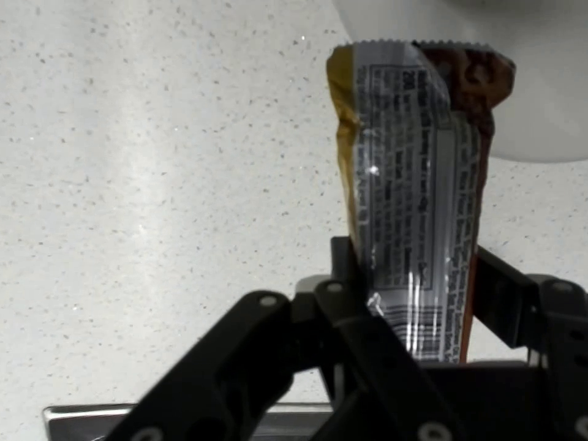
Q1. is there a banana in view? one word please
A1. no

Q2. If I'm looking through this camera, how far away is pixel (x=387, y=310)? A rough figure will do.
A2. about 14 centimeters

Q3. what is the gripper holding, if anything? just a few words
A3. a wrapped snack bar

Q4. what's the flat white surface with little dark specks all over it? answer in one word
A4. countertop

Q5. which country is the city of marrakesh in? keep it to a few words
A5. morocco

